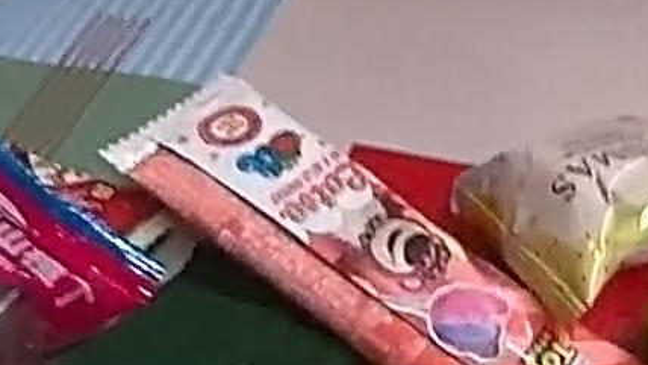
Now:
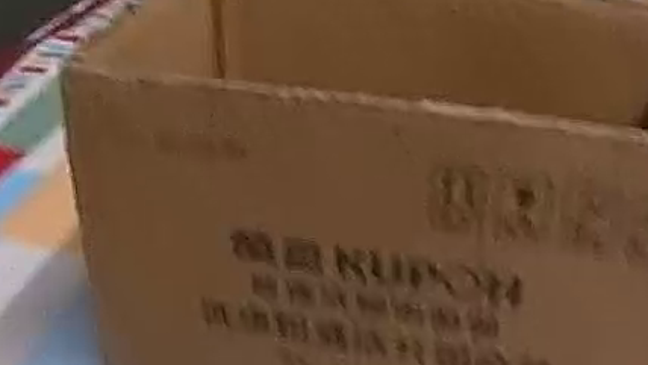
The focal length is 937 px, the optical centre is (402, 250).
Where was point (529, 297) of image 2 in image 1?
out of view
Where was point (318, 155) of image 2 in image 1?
out of view
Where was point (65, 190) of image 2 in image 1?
out of view
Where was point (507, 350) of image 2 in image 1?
out of view
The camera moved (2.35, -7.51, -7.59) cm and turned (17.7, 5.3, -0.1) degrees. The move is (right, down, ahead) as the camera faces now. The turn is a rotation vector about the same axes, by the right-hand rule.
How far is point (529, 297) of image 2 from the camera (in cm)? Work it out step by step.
In image 1: out of view, so can't triangulate
Depth by eye ≈ 30.6 cm
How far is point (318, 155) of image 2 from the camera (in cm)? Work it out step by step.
In image 1: out of view, so can't triangulate
Depth by eye ≈ 29.4 cm
